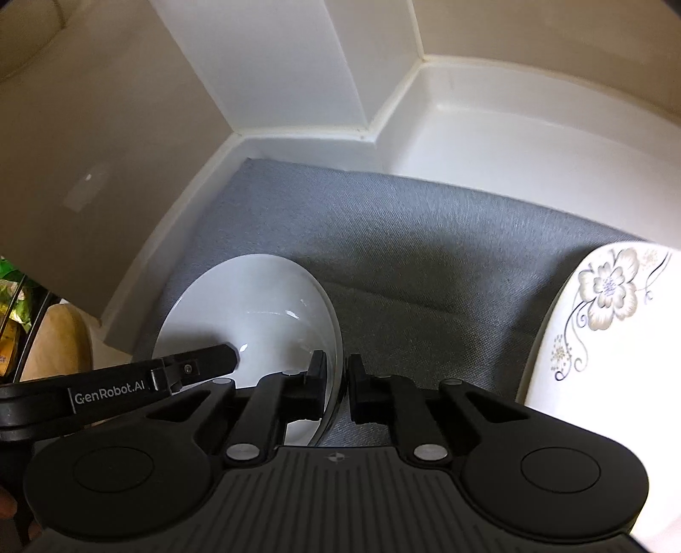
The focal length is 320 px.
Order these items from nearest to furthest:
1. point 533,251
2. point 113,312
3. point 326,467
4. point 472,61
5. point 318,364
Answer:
point 326,467
point 318,364
point 533,251
point 113,312
point 472,61

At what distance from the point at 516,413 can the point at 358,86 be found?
0.700 ft

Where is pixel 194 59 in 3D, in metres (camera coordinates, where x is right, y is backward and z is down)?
(-0.125, -0.199, -0.193)

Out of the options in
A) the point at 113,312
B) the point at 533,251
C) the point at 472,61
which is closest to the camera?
the point at 533,251

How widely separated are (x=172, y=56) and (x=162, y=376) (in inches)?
9.84

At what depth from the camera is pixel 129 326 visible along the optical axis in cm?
22.6

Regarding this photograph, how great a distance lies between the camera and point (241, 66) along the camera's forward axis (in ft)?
0.65

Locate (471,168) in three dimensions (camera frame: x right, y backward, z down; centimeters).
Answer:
(11.2, -24.0, -9.9)

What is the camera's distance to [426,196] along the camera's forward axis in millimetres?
225

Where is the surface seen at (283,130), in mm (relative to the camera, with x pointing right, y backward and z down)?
(-50, -253, -137)

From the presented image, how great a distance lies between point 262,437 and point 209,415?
0.64 inches

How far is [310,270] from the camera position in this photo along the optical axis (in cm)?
23.2

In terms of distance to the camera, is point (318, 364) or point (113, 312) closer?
point (318, 364)

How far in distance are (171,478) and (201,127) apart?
0.29 m

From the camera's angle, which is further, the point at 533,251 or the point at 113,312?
the point at 113,312

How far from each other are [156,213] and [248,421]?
23.6cm

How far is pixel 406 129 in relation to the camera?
0.26 m

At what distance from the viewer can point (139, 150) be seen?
0.20 metres

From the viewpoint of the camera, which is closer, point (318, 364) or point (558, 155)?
point (318, 364)

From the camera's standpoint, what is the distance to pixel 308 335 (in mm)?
160

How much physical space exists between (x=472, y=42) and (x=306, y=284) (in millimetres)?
287

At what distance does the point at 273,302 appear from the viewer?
160mm

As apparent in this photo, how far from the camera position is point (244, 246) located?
0.840 feet
